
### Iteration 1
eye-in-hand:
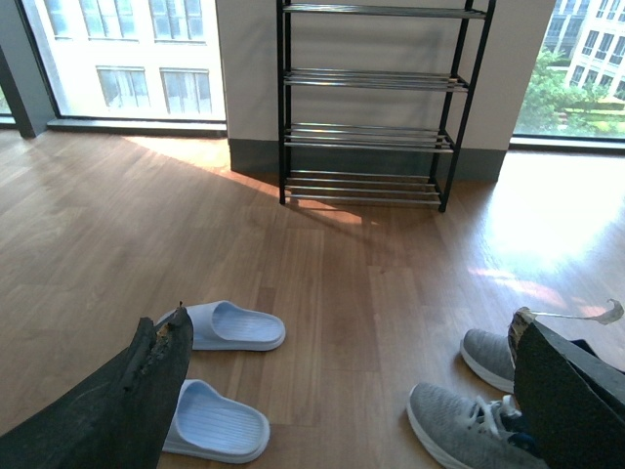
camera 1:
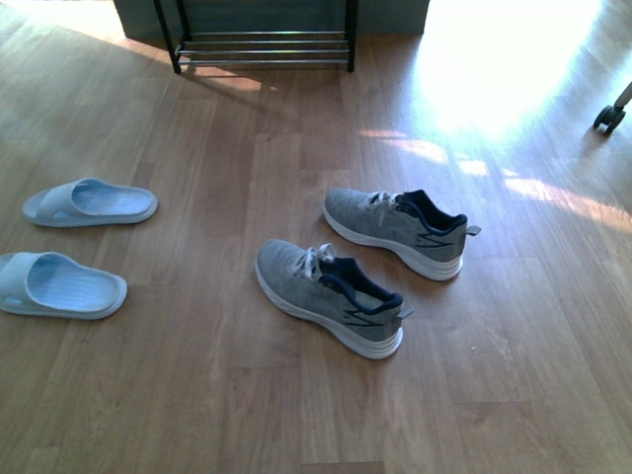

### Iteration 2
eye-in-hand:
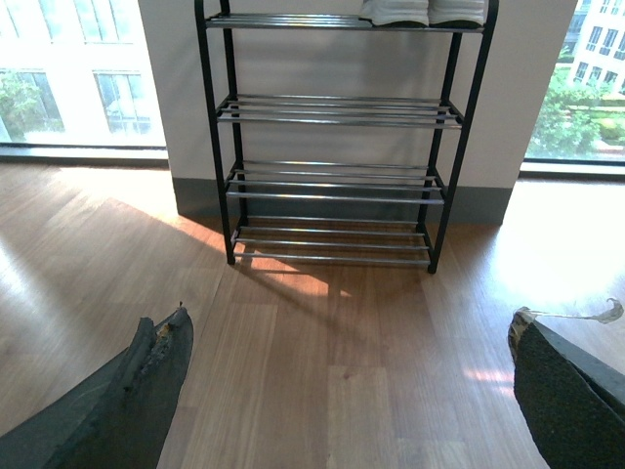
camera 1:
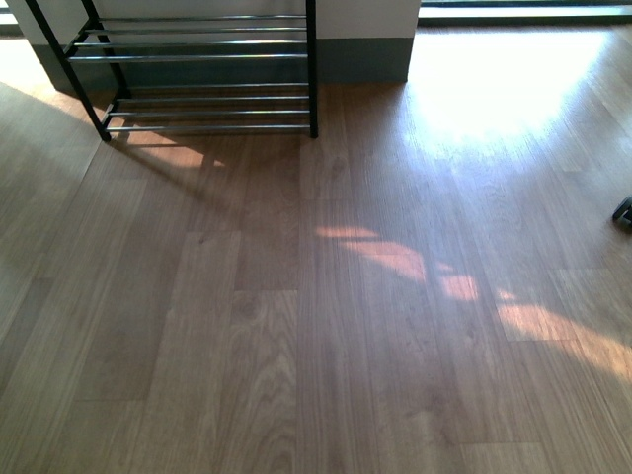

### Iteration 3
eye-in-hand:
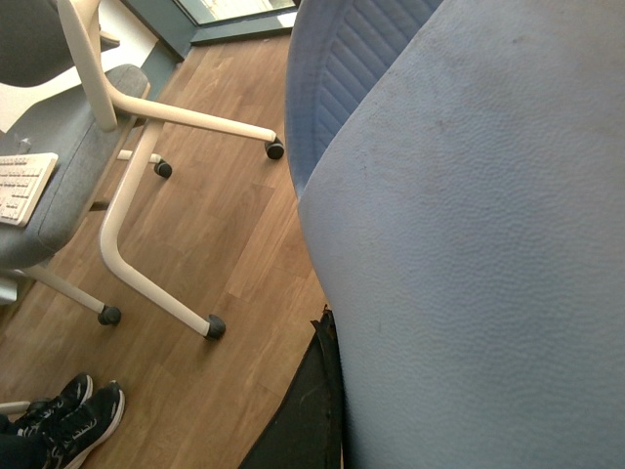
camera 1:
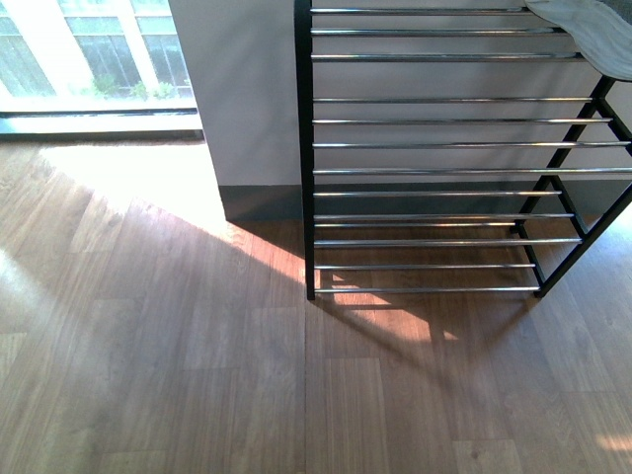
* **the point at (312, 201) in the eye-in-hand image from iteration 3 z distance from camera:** 0.09 m
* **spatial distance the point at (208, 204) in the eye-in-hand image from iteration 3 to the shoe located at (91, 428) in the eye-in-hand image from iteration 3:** 0.60 m
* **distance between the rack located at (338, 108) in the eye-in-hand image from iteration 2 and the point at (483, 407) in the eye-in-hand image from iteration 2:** 0.73 m
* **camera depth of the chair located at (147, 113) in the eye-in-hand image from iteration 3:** 0.63 m
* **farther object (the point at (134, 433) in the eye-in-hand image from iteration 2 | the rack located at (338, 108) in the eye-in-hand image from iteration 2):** the rack located at (338, 108) in the eye-in-hand image from iteration 2
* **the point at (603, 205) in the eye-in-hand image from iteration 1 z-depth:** 1.18 m
